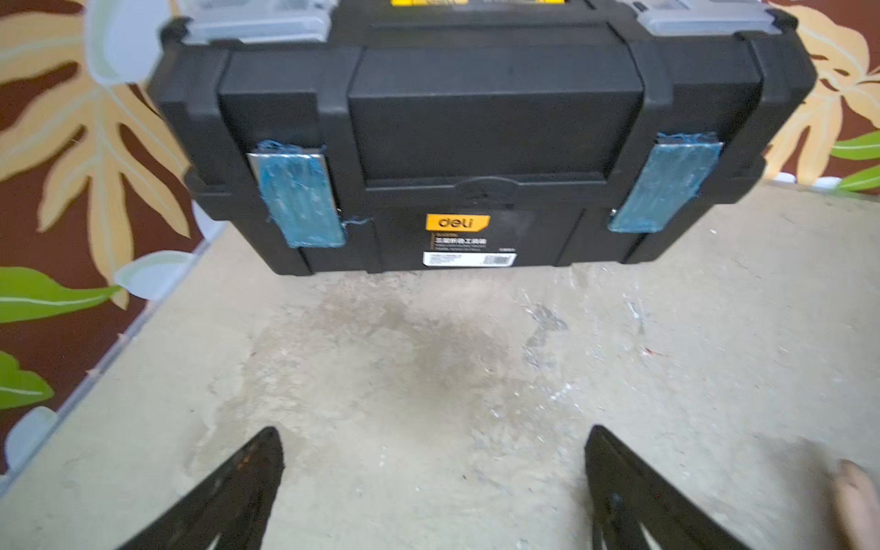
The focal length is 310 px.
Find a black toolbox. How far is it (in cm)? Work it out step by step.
Location: (476, 119)
Edges: (177, 138), (772, 138)
Size in the image = 772 − 177 = 595 px
True size ≈ 36.7 cm
Depth = focal length × true size / size in the image = 310 × 36.7 / 595 = 19.1 cm
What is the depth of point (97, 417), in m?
0.236
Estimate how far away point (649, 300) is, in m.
0.293
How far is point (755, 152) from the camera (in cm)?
20.3
